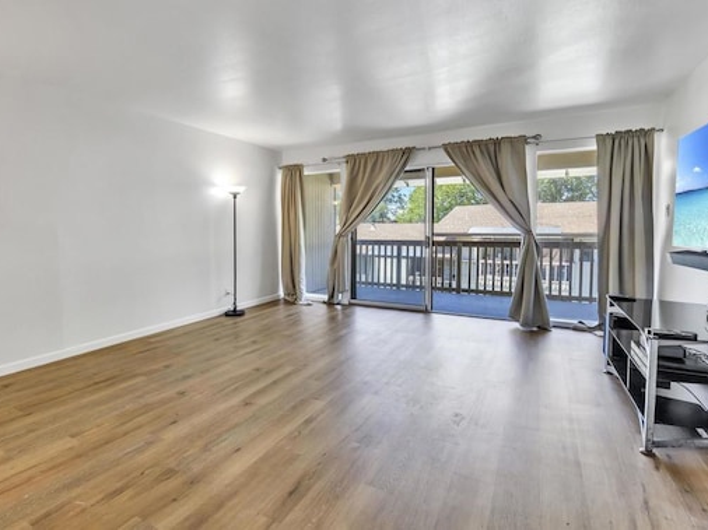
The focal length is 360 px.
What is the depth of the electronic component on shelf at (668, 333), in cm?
181.7
